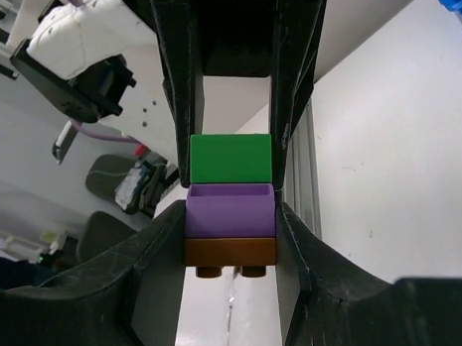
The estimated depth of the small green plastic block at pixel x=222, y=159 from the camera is 0.151 m.
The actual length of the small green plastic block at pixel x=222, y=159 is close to 0.031 m.
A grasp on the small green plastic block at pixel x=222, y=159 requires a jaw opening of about 0.019 m.
